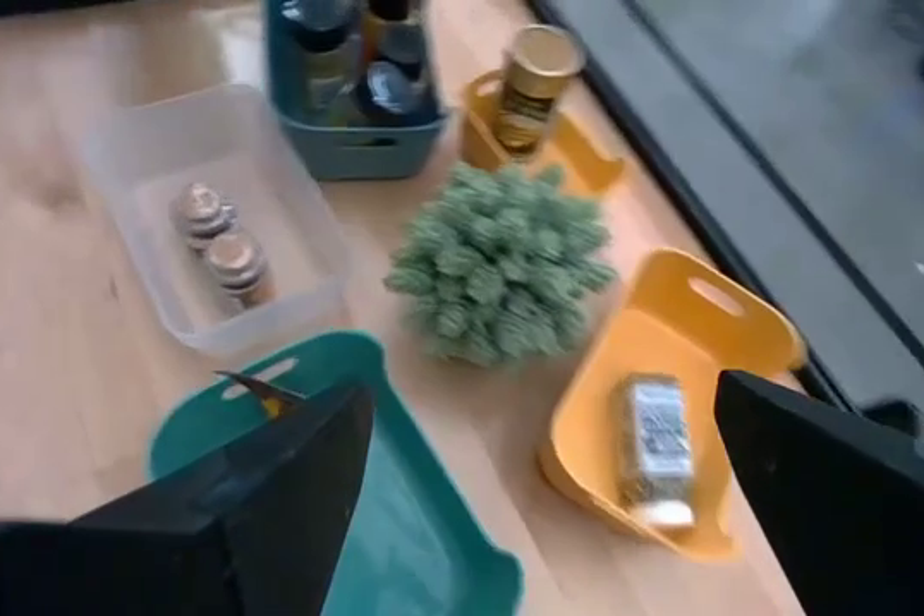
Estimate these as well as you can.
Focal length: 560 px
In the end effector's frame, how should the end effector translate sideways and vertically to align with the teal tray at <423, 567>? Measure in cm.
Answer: Left by 5.8 cm, down by 24.0 cm.
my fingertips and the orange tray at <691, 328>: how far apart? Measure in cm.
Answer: 40.9 cm.
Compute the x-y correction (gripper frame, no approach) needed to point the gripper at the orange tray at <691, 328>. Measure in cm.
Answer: Right by 16.1 cm, down by 13.1 cm.
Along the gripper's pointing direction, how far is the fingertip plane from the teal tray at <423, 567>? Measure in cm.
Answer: 19.3 cm.
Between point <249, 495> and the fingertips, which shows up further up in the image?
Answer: The fingertips.
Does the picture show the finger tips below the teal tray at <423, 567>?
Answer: No.
